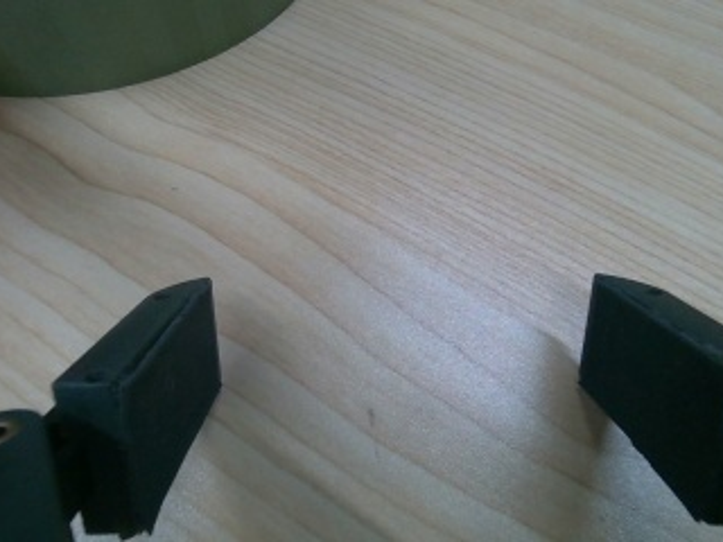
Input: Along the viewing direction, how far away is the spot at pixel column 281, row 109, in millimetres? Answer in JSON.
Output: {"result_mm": 141}
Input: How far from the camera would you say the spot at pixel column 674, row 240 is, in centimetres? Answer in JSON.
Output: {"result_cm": 11.9}
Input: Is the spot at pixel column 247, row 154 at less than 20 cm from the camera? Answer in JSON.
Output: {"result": true}
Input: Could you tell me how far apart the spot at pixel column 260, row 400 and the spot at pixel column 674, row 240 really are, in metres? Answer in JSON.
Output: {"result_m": 0.104}
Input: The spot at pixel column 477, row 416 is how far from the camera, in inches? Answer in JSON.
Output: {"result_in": 3.9}
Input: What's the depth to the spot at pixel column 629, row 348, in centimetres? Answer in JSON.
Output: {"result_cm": 7.5}
